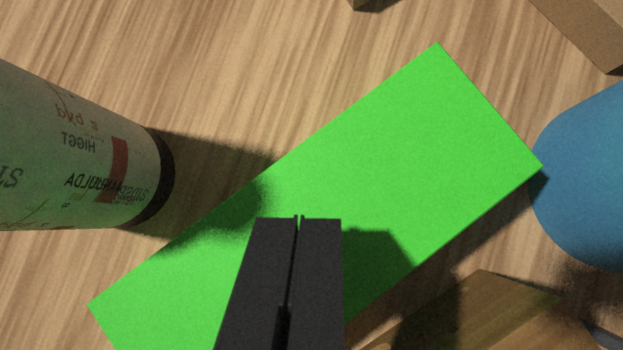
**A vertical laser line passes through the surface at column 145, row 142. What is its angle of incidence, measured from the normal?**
90 degrees

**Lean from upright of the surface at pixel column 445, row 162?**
90 degrees

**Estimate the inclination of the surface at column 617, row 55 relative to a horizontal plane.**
90 degrees

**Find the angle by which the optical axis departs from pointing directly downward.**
10 degrees

